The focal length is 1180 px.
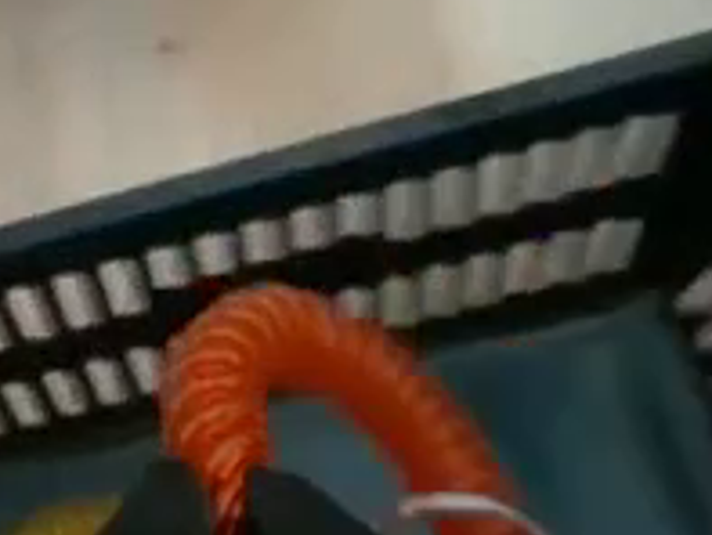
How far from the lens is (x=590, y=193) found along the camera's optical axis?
17.9cm

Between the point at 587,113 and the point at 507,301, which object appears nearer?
the point at 587,113

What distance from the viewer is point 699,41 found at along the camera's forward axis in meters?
0.167

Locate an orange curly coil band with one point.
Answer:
(330, 392)

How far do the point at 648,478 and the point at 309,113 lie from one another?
0.086 m

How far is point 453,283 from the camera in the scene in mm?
188

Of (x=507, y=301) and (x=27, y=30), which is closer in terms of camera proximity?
(x=507, y=301)

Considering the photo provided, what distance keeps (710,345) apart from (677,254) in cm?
1.5

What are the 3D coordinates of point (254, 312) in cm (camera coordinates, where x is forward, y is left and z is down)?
(12.9, 1.2, 0.5)

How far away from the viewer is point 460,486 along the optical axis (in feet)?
0.449

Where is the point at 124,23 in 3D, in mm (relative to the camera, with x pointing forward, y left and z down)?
(229, 46, -48)

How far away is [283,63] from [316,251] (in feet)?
0.224

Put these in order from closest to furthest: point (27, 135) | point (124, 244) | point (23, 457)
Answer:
point (124, 244) → point (23, 457) → point (27, 135)

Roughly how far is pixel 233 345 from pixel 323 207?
4.4 centimetres

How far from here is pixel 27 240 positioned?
0.150 meters

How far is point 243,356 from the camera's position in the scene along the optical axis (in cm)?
12.3

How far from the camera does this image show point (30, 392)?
17.5 centimetres

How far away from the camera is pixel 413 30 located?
0.231m
